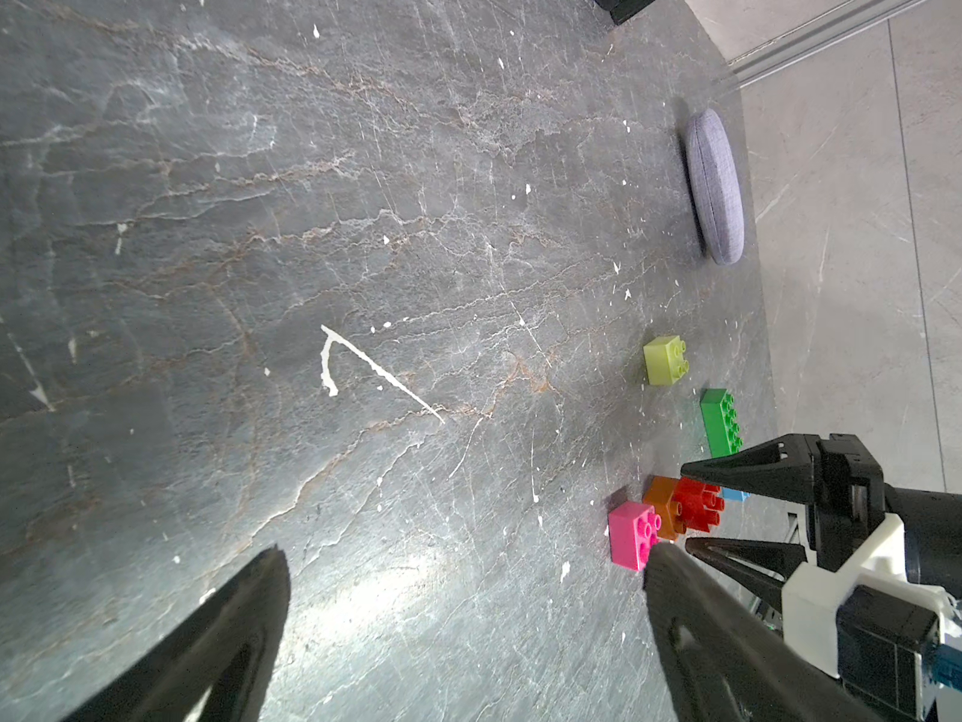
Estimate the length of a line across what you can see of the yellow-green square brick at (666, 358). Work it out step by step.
True size ≈ 3.8 cm
Edge pixels: (663, 337), (670, 385)
Size in pixels = √((670 − 663)² + (385 − 337)²) = 49 px
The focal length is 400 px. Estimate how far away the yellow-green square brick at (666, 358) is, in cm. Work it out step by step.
Depth = focal length × true size ÷ size in pixels = 400 × 3.8 ÷ 49 = 31.0 cm
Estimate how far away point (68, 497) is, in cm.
10.3
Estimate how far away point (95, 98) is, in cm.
11.3
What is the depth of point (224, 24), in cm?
13.7
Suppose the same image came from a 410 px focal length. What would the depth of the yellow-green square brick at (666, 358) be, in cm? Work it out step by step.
Depth = focal length × true size ÷ size in pixels = 410 × 3.8 ÷ 49 = 31.8 cm
